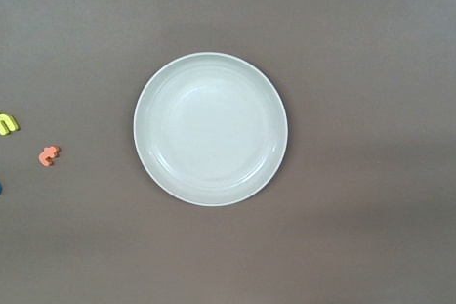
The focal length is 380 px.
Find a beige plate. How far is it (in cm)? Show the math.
Pixel: (210, 130)
Edges: (133, 129), (288, 129)
Size in pixels = 288 − 133 = 155 px
Actual size ≈ 20.0 cm
Distance from the camera = focal length × actual size ÷ size in pixels = 380 × 20.0 ÷ 155 = 49.0 cm
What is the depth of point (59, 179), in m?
0.530
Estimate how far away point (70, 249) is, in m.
0.567
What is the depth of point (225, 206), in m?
0.547
